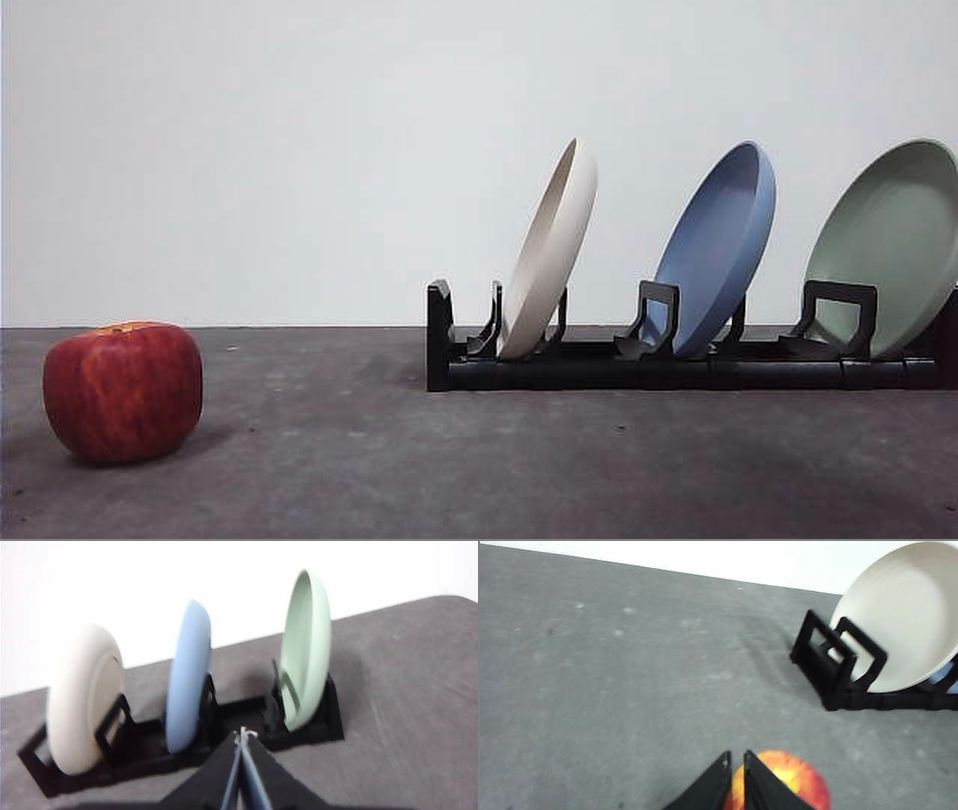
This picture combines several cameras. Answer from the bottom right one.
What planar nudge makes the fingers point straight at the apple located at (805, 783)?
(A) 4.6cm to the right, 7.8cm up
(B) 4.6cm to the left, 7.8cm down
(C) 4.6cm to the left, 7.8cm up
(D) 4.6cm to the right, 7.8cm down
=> (D)
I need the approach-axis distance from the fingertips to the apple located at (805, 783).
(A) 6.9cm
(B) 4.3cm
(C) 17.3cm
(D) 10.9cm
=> (D)
